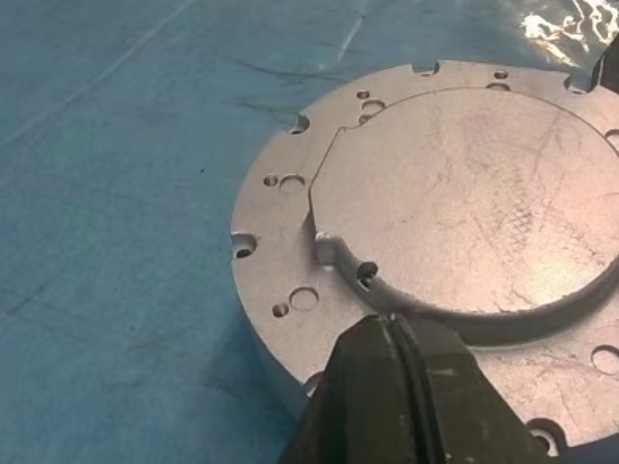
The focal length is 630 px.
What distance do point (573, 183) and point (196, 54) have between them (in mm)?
155

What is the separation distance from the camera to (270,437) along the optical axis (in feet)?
0.42

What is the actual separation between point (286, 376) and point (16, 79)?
0.577ft

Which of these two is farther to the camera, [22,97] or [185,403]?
[22,97]

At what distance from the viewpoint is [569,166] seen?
120mm

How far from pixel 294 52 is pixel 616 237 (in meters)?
0.15

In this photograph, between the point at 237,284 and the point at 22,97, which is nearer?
the point at 237,284

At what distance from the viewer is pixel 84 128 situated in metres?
0.20

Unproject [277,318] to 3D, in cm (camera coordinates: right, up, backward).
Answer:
(-0.6, -1.6, -11.2)

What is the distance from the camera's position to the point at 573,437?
0.09 m

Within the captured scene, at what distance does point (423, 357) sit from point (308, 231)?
0.156ft

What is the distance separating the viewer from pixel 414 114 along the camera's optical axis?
0.13 meters

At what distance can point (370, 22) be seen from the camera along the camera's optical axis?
238 millimetres

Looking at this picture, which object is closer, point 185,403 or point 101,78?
point 185,403

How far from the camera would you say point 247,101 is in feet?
0.69

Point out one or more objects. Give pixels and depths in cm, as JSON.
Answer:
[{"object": "lid", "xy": [485, 234], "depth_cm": 11.1}]

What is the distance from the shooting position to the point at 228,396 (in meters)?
0.14

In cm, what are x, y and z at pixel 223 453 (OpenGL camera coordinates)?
(-1.8, -4.7, -12.8)
